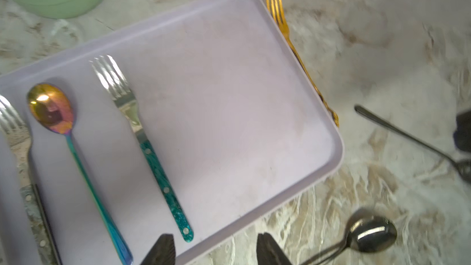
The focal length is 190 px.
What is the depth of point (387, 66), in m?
0.283
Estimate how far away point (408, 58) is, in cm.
29.0
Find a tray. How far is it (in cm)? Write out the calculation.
Pixel: (243, 134)
Edge pixels: (41, 195), (302, 71)
Apparent size = √((302 − 41)² + (195 − 71)²) = 289 px
True size ≈ 34.5 cm
Distance = focal length × true size / apparent size = 190 × 34.5 / 289 = 22.7 cm
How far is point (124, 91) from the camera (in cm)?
23.6
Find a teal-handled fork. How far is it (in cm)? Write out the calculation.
Pixel: (106, 68)
Edge pixels: (100, 56), (188, 221)
Apparent size = √((188 − 100)² + (221 − 56)²) = 187 px
True size ≈ 21.8 cm
Distance = focal length × true size / apparent size = 190 × 21.8 / 187 = 22.1 cm
